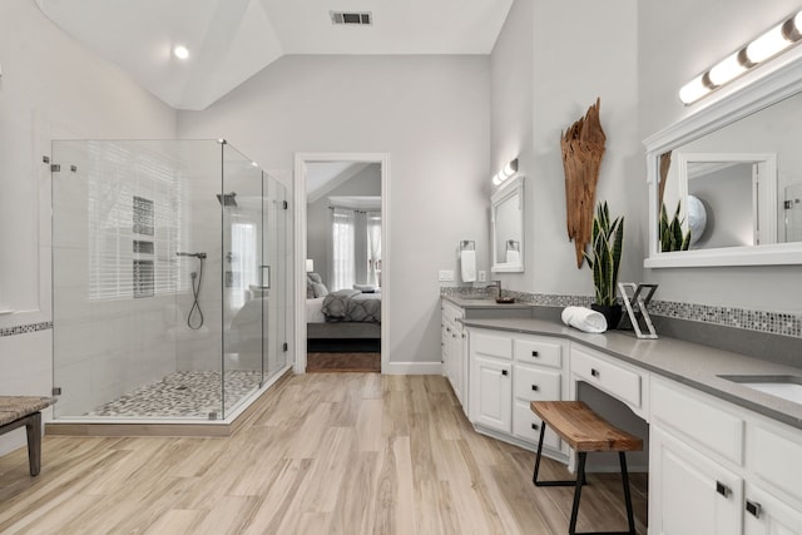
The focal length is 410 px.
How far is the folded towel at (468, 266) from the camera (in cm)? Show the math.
Opposite edges: (467, 249), (468, 282)
Real size ≈ 33.5 cm
Apparent size = √((468 − 467)² + (282 − 249)²) = 33 px
Distance = focal length × real size / apparent size = 410 × 33.5 / 33 = 416.2 cm
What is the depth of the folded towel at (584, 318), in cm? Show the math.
Opposite edges: (561, 313), (607, 326)
Real size ≈ 26.6 cm
Apparent size = √((607 − 561)² + (326 − 313)²) = 48 px
Distance = focal length × real size / apparent size = 410 × 26.6 / 48 = 227.2 cm
